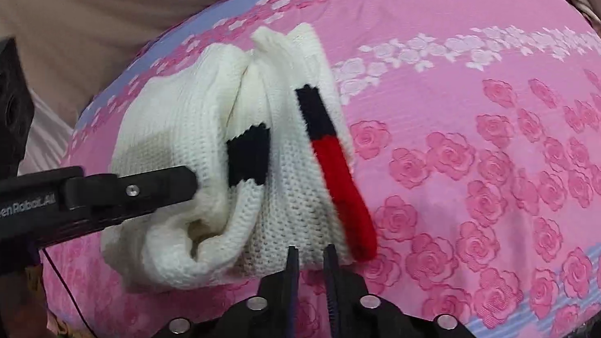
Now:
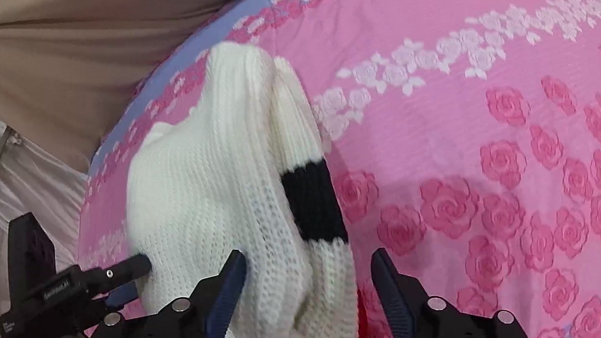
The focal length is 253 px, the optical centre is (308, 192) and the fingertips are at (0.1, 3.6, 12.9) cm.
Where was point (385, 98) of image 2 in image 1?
[399, 71]
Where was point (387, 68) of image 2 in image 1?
[403, 50]
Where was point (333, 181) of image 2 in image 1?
[349, 127]
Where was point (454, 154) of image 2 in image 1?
[455, 118]
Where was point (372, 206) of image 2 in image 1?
[385, 147]
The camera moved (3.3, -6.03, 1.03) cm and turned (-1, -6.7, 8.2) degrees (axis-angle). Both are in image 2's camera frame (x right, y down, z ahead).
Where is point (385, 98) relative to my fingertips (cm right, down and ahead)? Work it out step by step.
Match in image 1: (399, 71)
Lens distortion: too large to triangulate
Depth by eye ~ 20.5 cm
Right of the camera ~ 6.8 cm
Down from the camera ~ -8.3 cm
Offset = (right, down, depth) - fingertips = (6.8, -8.3, 20.5) - (0.1, 3.6, 12.9) = (6.7, -11.9, 7.6) cm
Between the fingers? no
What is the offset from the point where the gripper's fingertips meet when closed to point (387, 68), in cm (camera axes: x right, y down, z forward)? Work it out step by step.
Match in image 1: (403, 50)
Lens distortion: too large to triangulate
Depth by eye ~ 21.2 cm
Right of the camera ~ 7.5 cm
Down from the camera ~ -11.9 cm
Offset = (right, down, depth) - fingertips = (7.5, -11.9, 21.2) - (0.1, 3.6, 12.9) = (7.4, -15.5, 8.3) cm
Between the fingers? no
